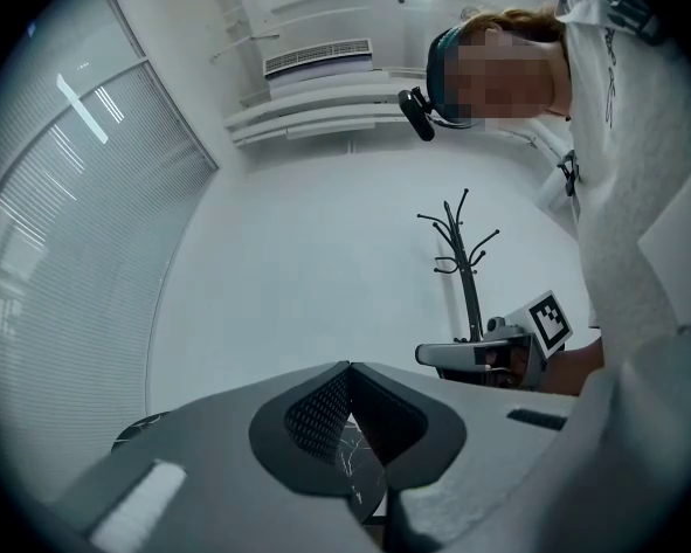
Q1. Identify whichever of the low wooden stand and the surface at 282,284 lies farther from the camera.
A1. This photo doesn't show any low wooden stand.

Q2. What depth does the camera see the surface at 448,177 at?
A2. About 118.3 cm.

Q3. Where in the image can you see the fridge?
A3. I don't see a fridge.

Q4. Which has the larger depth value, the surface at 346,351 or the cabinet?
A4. I'd need a view that shows the cabinet, and this one doesn't.

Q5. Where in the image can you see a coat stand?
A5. 462,268

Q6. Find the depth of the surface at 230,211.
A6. Roughly 142.6 cm.

